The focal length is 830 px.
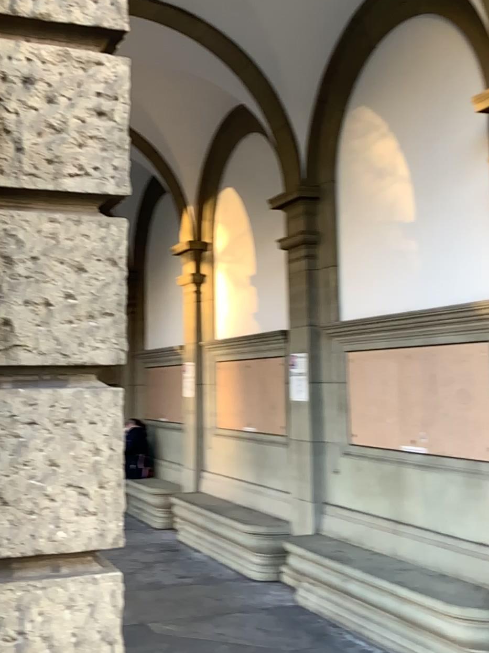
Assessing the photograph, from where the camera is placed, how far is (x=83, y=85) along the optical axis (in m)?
2.41

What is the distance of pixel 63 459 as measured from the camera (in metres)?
2.33

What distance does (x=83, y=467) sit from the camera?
2.35 m

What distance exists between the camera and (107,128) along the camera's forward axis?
2.43 meters

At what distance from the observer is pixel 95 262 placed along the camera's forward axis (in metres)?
2.40

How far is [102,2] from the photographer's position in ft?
7.97

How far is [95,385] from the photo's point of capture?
2.37m

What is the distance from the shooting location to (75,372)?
2.36m

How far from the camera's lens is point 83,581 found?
2.33 m
